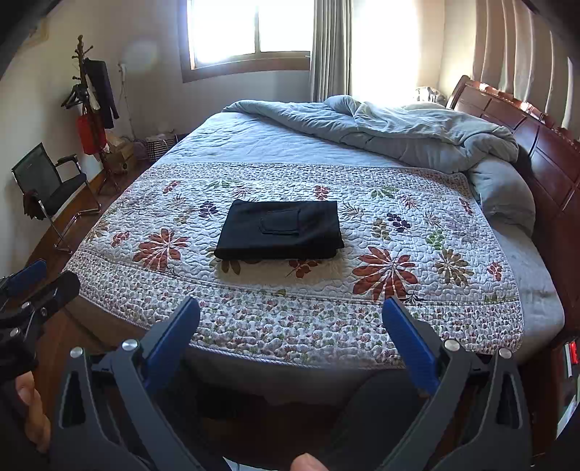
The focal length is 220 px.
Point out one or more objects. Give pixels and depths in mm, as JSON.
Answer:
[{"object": "bed", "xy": [253, 142], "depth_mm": 1162}, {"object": "quilt", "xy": [398, 235], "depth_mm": 593}]

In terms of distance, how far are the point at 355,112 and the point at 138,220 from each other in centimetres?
120.5

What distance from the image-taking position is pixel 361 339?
40.3cm

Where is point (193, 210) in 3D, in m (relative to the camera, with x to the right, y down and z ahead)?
(-0.326, -0.090, 0.689)

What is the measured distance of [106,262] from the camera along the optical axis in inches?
20.52

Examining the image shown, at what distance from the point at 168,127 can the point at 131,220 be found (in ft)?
7.04

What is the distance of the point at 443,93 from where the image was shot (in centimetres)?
144.8

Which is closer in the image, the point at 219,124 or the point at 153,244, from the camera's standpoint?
the point at 153,244

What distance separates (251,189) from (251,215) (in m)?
0.20

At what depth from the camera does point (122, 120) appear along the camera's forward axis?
183.3cm

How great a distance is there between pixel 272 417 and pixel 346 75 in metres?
2.40

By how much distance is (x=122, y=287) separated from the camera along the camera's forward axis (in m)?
0.46

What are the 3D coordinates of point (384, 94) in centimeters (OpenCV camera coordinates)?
(91.0, -139.5, 170.4)

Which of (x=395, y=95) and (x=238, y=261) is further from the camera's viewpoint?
(x=395, y=95)

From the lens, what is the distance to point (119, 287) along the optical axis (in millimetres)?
460

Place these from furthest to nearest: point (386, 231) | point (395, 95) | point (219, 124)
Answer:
point (395, 95) → point (219, 124) → point (386, 231)

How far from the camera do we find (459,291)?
446 millimetres

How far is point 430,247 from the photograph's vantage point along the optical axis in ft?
1.81
